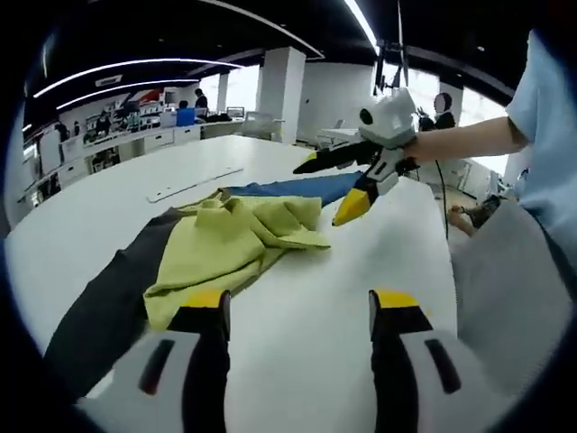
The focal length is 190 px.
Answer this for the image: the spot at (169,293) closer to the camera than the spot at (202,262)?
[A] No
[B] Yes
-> B
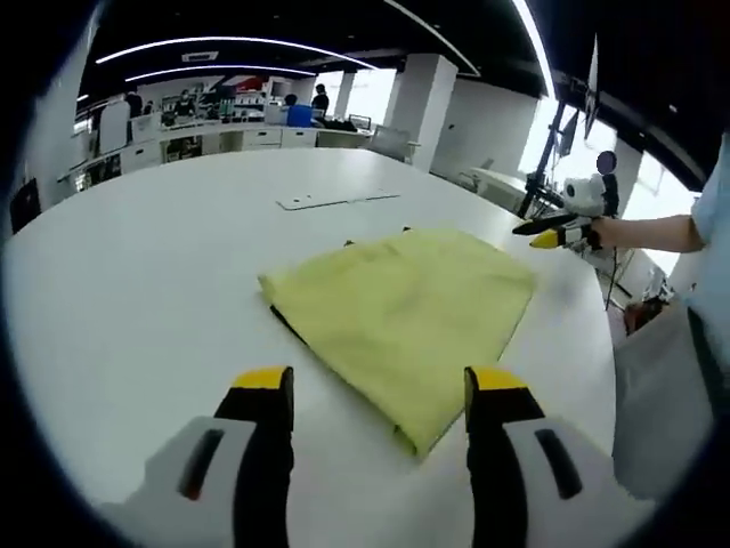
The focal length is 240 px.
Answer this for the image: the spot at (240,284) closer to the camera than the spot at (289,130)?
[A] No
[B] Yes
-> B
